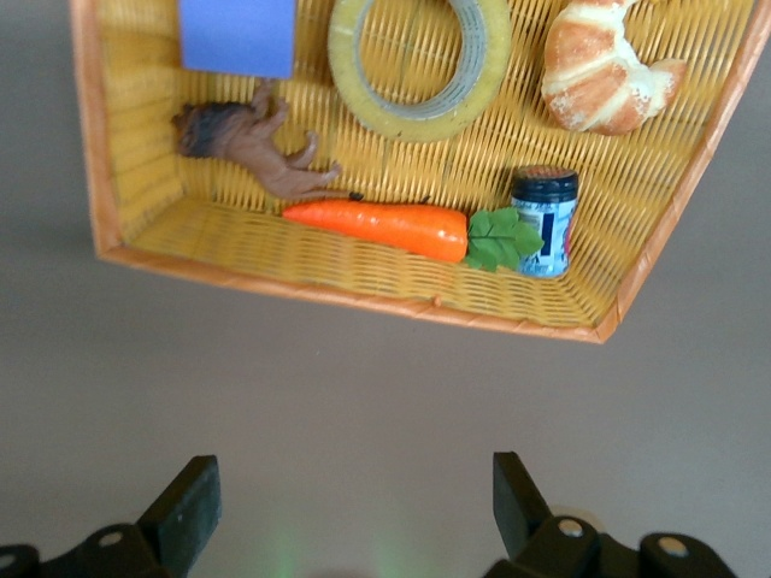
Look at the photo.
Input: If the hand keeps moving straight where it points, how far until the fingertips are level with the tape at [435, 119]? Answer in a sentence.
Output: Measured along the approach axis, the fingertips are short of the tape at [435, 119] by 156mm.
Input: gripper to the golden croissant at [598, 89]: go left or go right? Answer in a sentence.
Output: Compared with the jaws, the golden croissant at [598, 89] is off to the right.
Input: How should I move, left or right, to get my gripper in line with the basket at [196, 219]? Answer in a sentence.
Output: In the photo, the basket at [196, 219] is found to the left of the gripper.
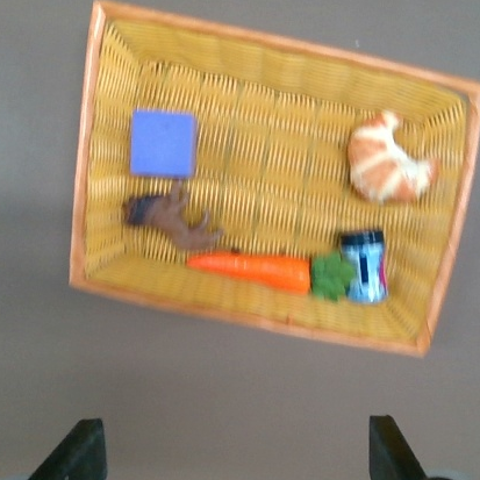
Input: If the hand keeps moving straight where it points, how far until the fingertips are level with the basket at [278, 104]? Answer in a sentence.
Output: Measured along the approach axis, the fingertips are short of the basket at [278, 104] by 360mm.
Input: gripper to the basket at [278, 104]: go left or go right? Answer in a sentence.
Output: Compared with the jaws, the basket at [278, 104] is off to the right.
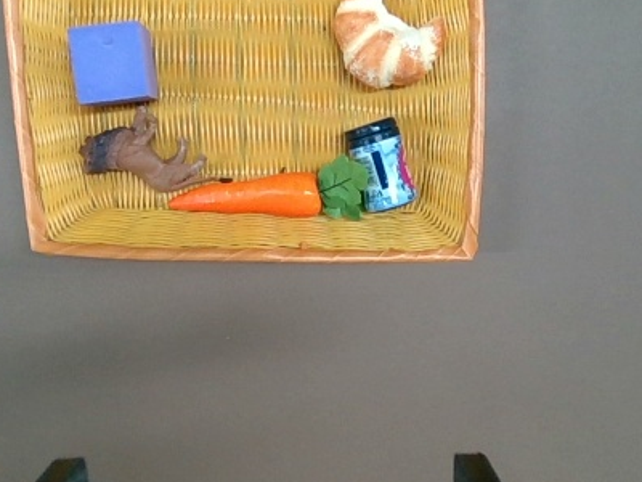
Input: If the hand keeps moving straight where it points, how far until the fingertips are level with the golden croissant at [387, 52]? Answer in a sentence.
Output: Measured along the approach axis, the fingertips are short of the golden croissant at [387, 52] by 391mm.
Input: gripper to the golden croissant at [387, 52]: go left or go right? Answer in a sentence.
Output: Compared with the jaws, the golden croissant at [387, 52] is off to the right.
